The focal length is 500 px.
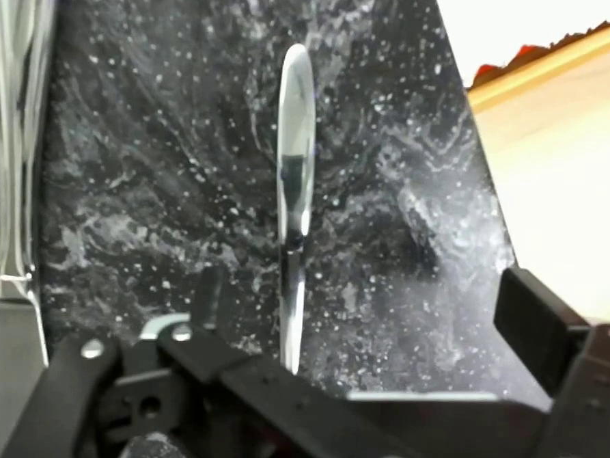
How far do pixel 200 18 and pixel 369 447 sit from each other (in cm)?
13.3

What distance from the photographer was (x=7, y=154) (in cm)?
14.5

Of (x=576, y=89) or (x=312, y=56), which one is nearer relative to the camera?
(x=312, y=56)

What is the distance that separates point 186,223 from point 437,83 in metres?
0.097

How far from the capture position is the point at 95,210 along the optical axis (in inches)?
6.25

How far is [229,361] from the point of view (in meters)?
0.099

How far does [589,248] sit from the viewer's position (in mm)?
375

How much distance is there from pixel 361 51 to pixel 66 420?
0.136 m

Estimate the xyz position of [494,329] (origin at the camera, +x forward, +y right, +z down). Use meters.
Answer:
(0.195, 0.071, 0.038)

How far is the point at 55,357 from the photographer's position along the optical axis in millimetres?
101

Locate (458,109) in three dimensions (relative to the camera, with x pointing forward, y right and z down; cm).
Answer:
(17.6, 5.2, -4.1)

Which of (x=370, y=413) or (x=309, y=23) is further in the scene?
(x=309, y=23)

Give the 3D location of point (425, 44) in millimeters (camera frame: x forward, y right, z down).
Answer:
(169, 39, -61)

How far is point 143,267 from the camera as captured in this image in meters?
0.165

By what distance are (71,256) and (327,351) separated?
0.312 feet

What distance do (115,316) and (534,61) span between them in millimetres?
286

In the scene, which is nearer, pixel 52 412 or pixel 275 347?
pixel 52 412

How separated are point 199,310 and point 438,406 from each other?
0.093m

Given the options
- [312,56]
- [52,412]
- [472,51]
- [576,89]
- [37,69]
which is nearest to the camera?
[52,412]

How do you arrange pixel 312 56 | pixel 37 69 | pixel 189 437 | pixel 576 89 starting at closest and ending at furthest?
1. pixel 189 437
2. pixel 37 69
3. pixel 312 56
4. pixel 576 89

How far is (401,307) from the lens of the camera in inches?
7.33

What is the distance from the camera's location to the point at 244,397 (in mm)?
85

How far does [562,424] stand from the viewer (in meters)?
0.081
